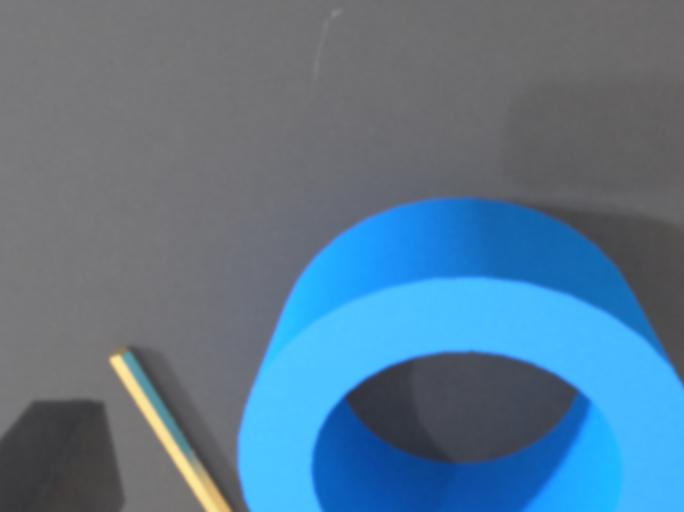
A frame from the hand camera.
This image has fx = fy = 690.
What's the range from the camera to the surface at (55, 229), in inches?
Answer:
8.2 inches
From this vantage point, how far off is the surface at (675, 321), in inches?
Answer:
7.8 inches
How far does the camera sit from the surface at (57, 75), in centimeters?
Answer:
18.9 centimeters
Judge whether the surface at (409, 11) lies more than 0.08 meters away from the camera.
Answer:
yes
